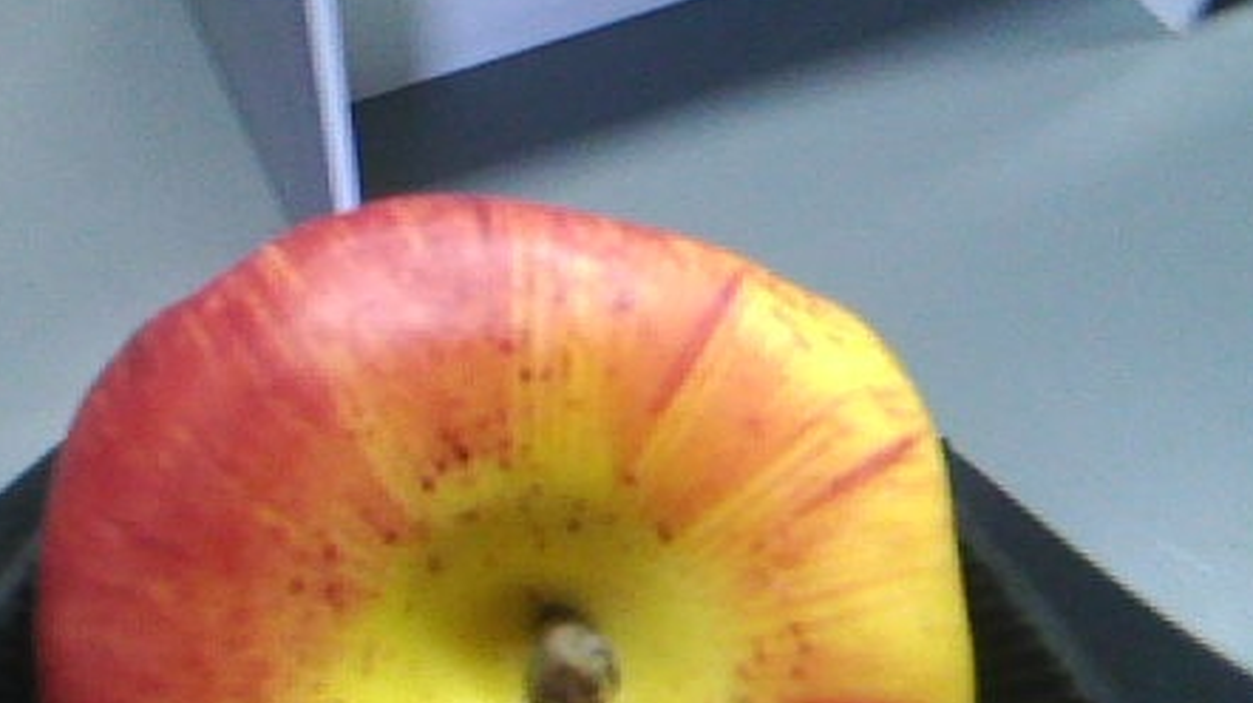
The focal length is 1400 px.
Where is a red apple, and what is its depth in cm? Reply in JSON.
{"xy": [508, 568], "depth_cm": 8.9}
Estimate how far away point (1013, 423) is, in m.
1.401
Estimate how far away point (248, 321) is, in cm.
9.0
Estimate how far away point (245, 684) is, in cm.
8.4
